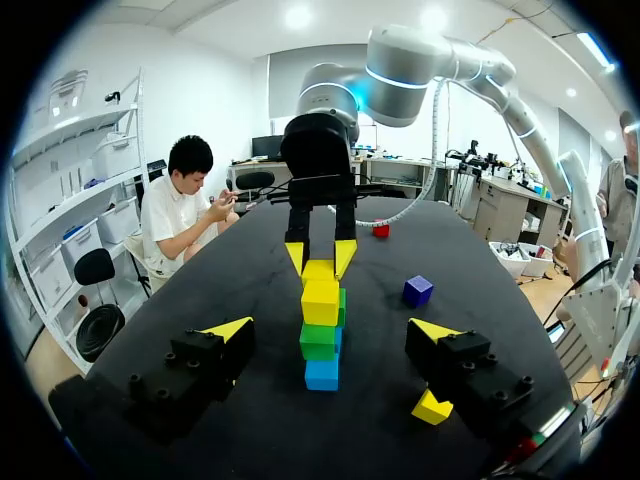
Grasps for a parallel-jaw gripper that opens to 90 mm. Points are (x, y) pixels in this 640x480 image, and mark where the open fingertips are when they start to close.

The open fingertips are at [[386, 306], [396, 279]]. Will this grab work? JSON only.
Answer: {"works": false, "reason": "misses"}

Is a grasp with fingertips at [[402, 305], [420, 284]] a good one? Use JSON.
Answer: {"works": true}

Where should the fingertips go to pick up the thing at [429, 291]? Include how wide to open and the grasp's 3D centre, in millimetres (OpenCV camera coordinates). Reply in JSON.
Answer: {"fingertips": [[397, 284], [435, 308]], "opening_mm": 75, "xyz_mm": [126, 76, 286]}

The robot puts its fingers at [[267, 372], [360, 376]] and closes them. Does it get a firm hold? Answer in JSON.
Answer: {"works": false, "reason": "slips"}

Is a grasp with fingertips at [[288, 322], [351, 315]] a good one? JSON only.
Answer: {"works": true}

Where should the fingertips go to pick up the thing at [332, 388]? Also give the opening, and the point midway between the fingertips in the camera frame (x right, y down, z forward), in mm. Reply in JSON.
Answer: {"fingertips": [[291, 319], [349, 315]], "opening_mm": 57, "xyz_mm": [-9, 71, 195]}

